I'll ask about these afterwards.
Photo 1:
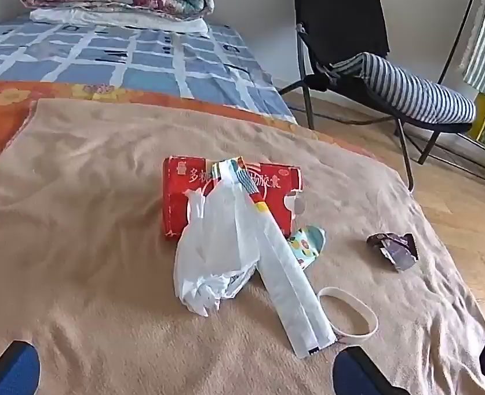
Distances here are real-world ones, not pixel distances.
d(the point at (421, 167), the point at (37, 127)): 178.7 cm
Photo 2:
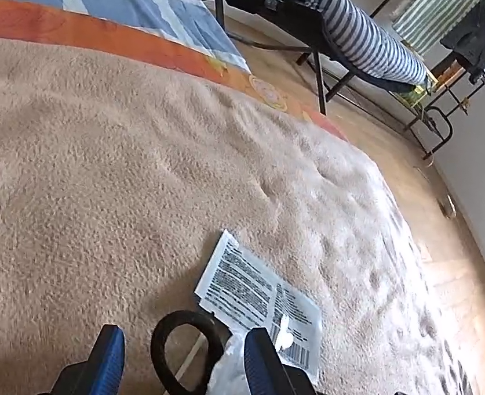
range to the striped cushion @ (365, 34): 79.3 cm
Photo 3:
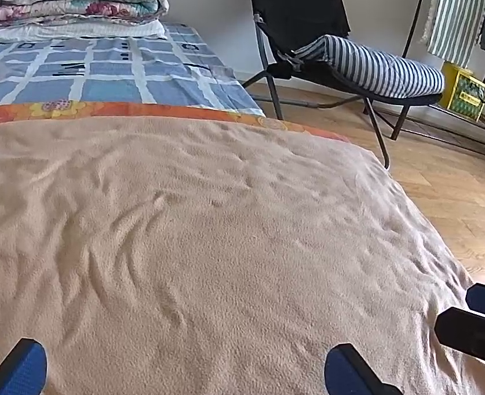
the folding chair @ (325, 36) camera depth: 99.7 cm
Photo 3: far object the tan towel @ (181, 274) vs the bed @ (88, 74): the bed
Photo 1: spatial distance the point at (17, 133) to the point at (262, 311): 38.6 cm
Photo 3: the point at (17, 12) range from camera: 94.8 cm
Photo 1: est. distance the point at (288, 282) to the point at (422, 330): 18.7 cm
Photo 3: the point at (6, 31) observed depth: 96.6 cm
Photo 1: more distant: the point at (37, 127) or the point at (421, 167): the point at (421, 167)
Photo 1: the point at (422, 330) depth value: 34.8 cm
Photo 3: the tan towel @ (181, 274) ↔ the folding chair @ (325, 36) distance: 94.6 cm
